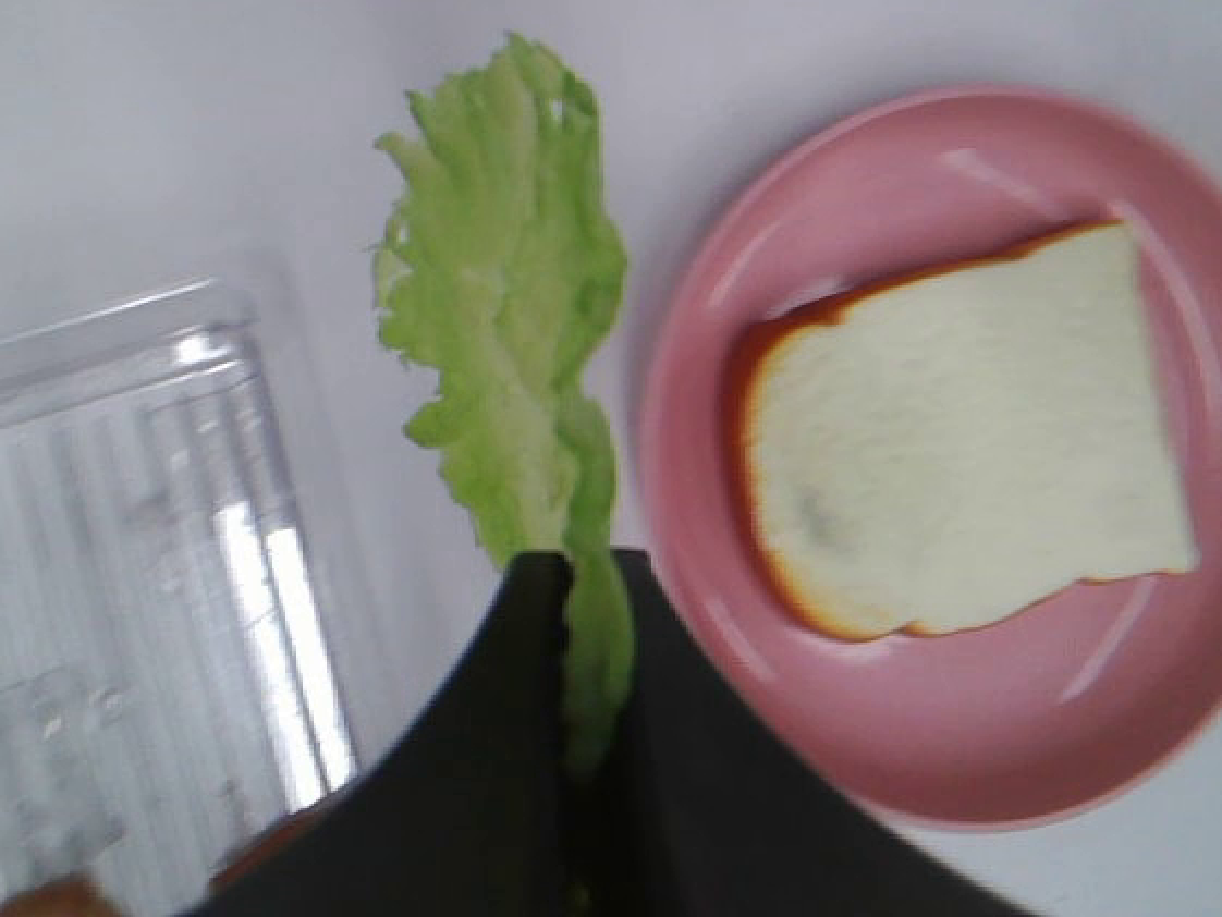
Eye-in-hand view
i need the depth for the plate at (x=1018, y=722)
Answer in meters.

0.327 m.

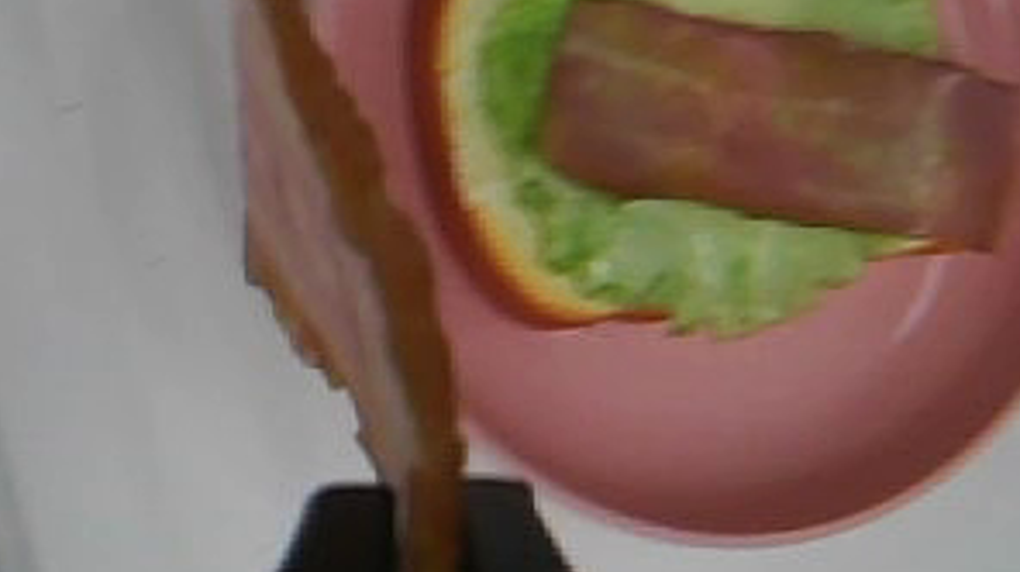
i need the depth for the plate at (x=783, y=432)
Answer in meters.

0.411 m.

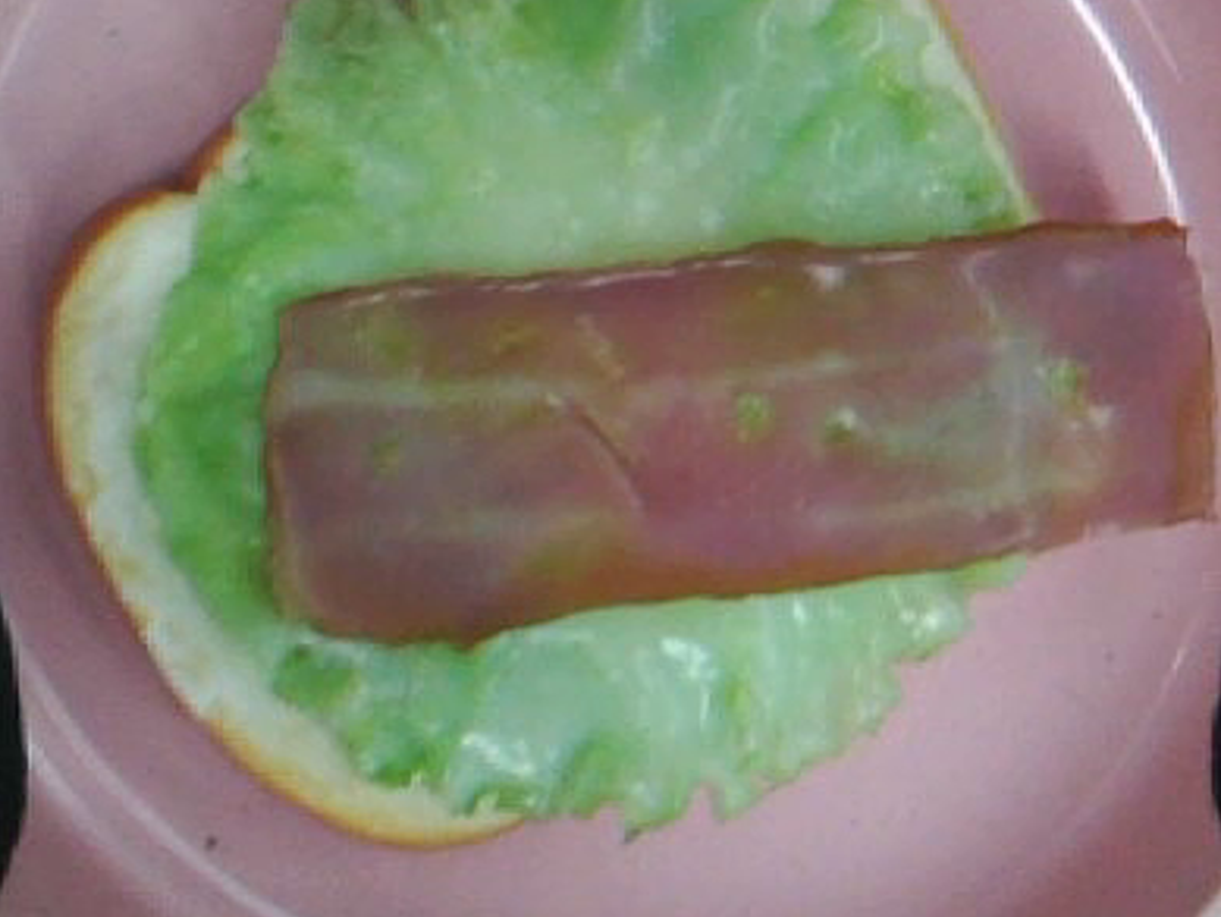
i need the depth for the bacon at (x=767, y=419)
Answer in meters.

0.193 m.

